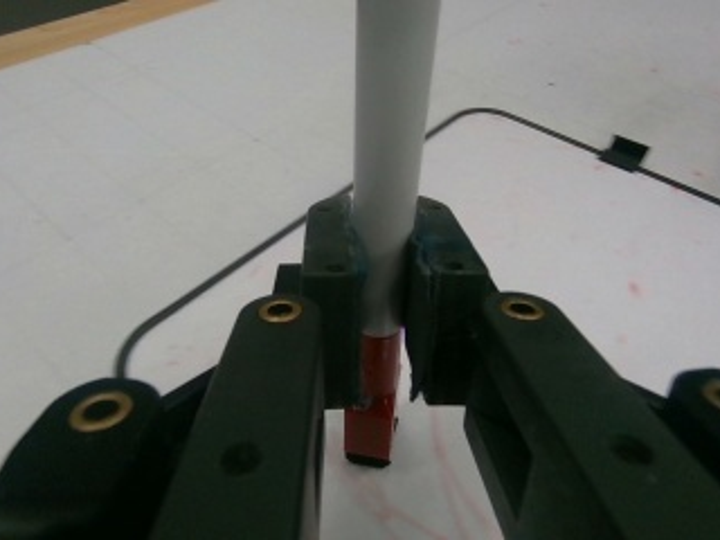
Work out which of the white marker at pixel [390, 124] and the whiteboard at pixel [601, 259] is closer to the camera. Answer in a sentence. Comparing the white marker at pixel [390, 124] and the whiteboard at pixel [601, 259], the smaller distance from the camera belongs to the white marker.
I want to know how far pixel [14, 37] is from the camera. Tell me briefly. In camera coordinates, pixel [14, 37] has a depth of 0.335 m.
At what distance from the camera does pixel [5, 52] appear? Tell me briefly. Along the camera's viewing axis, pixel [5, 52] is 0.315 m out.
